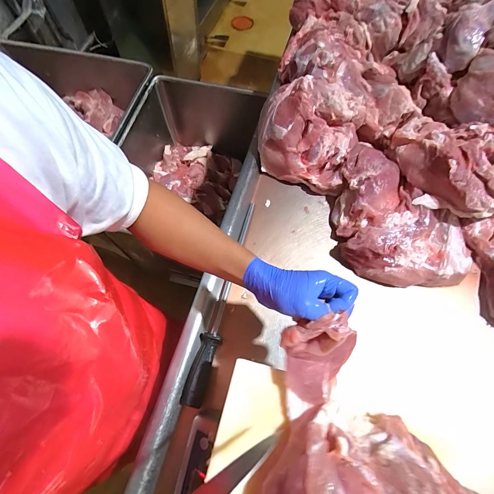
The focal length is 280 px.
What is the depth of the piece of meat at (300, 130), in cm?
61.4
